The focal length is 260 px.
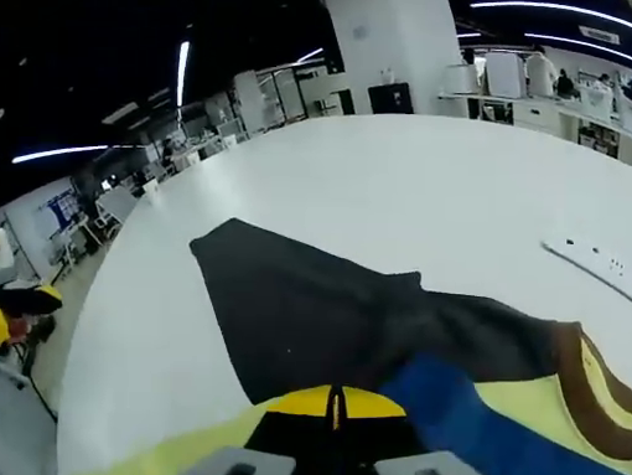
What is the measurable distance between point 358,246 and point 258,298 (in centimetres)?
11.0

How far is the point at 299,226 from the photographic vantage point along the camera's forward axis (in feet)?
1.072

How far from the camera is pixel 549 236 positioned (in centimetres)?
19.0

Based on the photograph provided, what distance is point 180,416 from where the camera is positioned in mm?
139

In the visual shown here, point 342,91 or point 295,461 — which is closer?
point 295,461

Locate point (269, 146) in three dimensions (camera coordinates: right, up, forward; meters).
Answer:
(-0.184, 0.357, 0.974)

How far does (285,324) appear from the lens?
0.194 meters

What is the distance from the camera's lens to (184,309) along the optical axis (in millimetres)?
246

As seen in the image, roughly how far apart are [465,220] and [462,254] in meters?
0.063

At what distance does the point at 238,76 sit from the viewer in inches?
184.63

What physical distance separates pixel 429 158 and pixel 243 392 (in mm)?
466

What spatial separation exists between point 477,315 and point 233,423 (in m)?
0.175

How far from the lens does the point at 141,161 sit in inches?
179.42

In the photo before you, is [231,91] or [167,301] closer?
[167,301]

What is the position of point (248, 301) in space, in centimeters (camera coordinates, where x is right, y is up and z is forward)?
(-6.2, -5.8, 22.8)

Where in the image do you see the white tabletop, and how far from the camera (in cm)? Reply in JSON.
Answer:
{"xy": [415, 197], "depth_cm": 31.7}

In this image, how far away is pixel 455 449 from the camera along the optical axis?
8.0 cm
